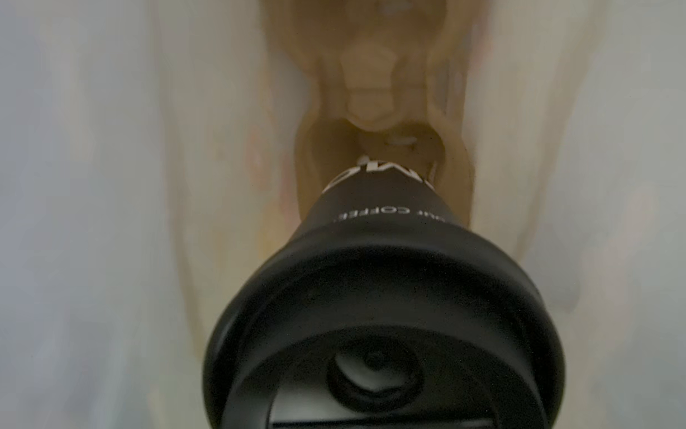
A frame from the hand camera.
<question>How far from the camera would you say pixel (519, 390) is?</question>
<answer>roughly 2.6 inches</answer>
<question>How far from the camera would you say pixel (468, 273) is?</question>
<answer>roughly 2.8 inches</answer>
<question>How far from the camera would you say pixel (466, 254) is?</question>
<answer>roughly 2.8 inches</answer>
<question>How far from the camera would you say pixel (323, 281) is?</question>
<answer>roughly 2.9 inches</answer>
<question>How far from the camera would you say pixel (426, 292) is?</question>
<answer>roughly 2.7 inches</answer>
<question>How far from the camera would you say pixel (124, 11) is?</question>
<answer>roughly 9.0 inches</answer>
